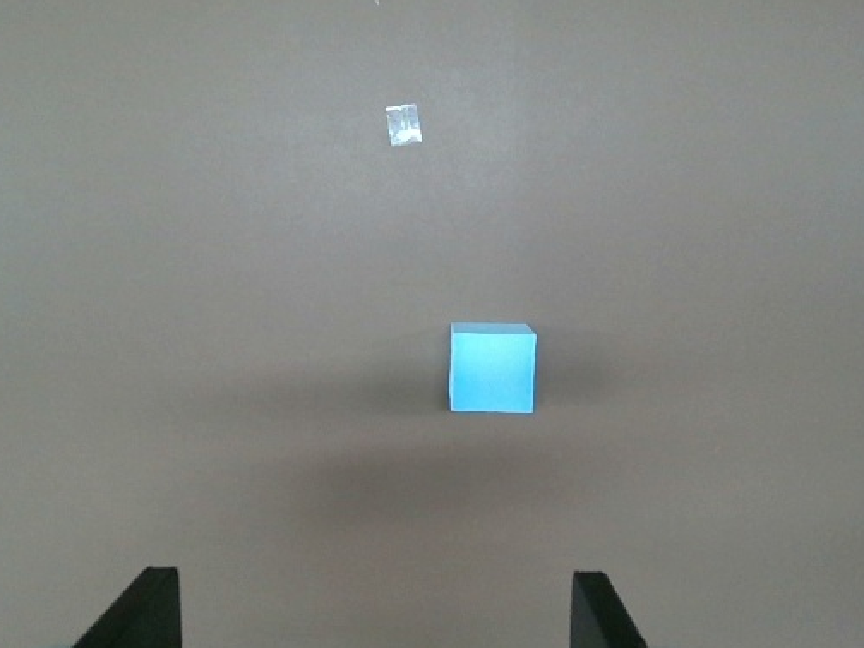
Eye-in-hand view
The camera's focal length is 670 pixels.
Relative to my gripper, is the sky-blue block at [492, 355] on the left or the right? Tell me briefly.
Answer:
From what I can see, right.
Please estimate how far the sky-blue block at [492, 355] lies ahead of the gripper tips along its pointing axis. Tell me briefly.
Answer:
It's 0.337 m.
